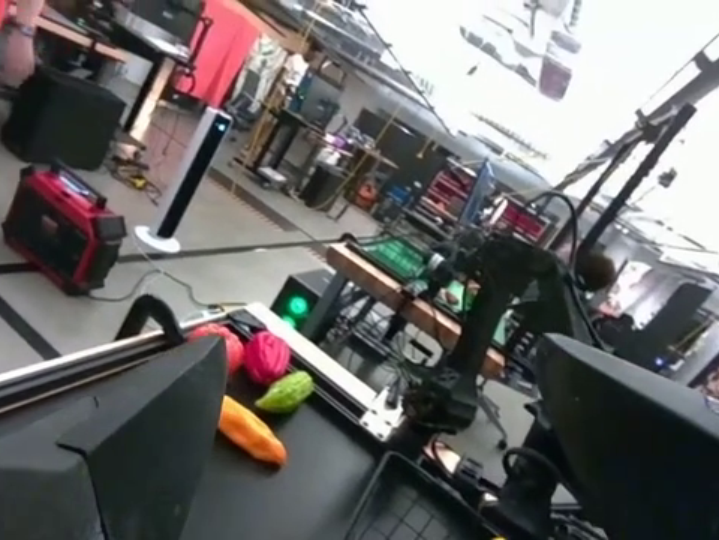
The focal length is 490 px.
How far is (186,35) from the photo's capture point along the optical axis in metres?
3.82

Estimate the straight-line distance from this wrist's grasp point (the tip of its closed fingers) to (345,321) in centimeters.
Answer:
260.9

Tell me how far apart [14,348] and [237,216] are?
2836mm

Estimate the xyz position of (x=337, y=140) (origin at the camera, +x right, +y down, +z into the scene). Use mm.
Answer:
(-253, -1477, 5545)

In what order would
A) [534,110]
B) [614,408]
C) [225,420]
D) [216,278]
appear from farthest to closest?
[534,110], [216,278], [225,420], [614,408]

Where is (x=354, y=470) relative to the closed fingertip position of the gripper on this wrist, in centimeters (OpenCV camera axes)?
(-1.4, 27.0, 58.9)

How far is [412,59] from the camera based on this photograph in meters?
5.27

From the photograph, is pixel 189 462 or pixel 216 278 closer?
pixel 189 462

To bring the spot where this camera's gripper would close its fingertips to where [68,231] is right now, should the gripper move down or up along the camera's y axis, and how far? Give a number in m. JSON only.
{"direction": "up", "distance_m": 0.183}

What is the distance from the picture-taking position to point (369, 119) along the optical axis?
549.9 centimetres

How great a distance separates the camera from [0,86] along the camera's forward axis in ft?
10.80

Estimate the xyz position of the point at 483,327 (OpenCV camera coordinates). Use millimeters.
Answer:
(188, 88, 748)

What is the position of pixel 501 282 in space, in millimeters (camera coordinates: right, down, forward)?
(215, 20, 746)

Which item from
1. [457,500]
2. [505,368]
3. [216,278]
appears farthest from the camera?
[216,278]

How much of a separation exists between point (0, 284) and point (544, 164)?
4801 millimetres

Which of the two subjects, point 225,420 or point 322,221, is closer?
point 225,420

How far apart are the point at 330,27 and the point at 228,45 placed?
1.26m

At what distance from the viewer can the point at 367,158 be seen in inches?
217.33

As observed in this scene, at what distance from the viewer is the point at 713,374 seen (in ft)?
12.93

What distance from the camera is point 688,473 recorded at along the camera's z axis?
6.8 centimetres

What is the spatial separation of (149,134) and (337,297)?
3.31m

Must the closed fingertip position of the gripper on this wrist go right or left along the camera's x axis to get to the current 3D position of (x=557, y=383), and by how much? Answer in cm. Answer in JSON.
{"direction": "right", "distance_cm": 3.4}

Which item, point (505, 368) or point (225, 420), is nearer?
point (225, 420)

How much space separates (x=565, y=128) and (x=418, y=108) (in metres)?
1.52

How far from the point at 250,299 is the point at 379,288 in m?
1.50

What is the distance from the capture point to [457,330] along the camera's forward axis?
1.77 metres

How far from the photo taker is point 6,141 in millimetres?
2990
